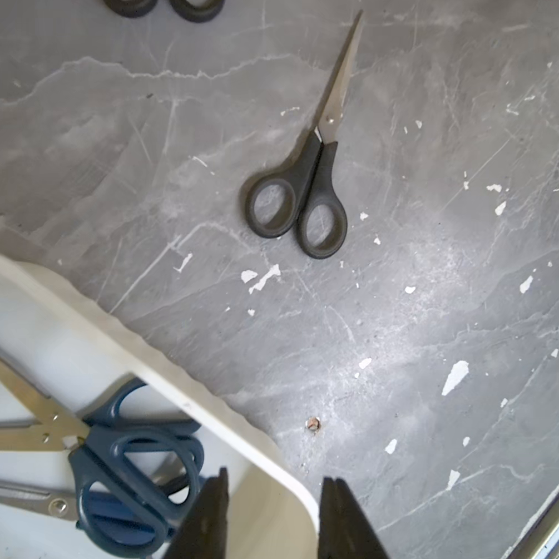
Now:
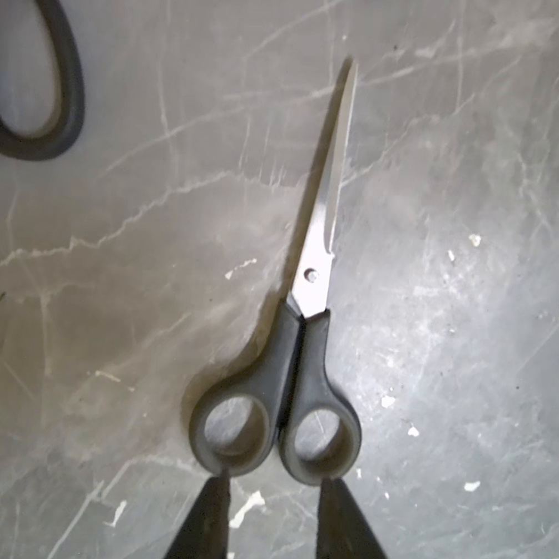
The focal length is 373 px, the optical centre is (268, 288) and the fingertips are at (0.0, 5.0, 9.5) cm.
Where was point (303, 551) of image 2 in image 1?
[300, 318]
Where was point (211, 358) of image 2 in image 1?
[263, 163]
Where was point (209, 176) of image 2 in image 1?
[281, 54]
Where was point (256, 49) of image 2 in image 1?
out of view
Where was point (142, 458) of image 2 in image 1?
[209, 223]
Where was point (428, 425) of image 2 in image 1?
[386, 238]
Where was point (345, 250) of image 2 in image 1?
[348, 114]
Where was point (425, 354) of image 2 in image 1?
[387, 189]
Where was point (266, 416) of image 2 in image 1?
[293, 202]
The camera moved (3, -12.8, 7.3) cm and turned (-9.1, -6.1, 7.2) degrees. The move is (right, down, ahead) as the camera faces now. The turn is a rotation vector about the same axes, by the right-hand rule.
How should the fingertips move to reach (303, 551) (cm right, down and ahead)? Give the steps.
Same point in image 1: (300, 318)
Lens distortion: small
Corrected for the turn = (300, 318) rotated by (9.1, 6.1, -7.2) degrees = (340, 252)
Shift in y = 252 − 551 = -299 px
Pixels from centre = 252 − 288 = -36 px
Depth = (focal length × move down − pixels from centre × move ahead) ÷ shift = (373 × (-12.8) − (-36) × 7.3) ÷ (-299) = (-4774.4 − (-262.8)) ÷ (-299) = -4511.6 ÷ (-299) = 15.1 cm
Right of the camera ≈ 1.4 cm
Down from the camera ≈ 10.0 cm
From the fingertips = (right, down, depth) − fingertips = (1.4, 10.0, 15.1) − (0.0, 5.0, 9.5) = (1.4, 5.0, 5.6) cm
If I closed now, would that point be between the fingertips? no
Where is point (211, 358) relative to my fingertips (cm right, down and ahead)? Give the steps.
Same point in image 1: (263, 163)
Lens distortion: small
Corrected for the turn = (263, 163) rotated by (9.1, 6.1, -7.2) degrees = (283, 92)
Shift in y = 92 − 358 = -266 px
Pixels from centre = 92 − 288 = -196 px
Depth = (focal length × move down − pixels from centre × move ahead) ÷ shift = (373 × (-12.8) − (-196) × 7.3) ÷ (-266) = (-4774.4 − (-1430.8)) ÷ (-266) = -3343.6 ÷ (-266) = 12.6 cm
Right of the camera ≈ -2.0 cm
Down from the camera ≈ 2.2 cm
From the fingertips = (right, down, depth) − fingertips = (-2.0, 2.2, 12.6) − (0.0, 5.0, 9.5) = (-2.0, -2.8, 3.1) cm
If I closed now, would that point be between the fingertips? no
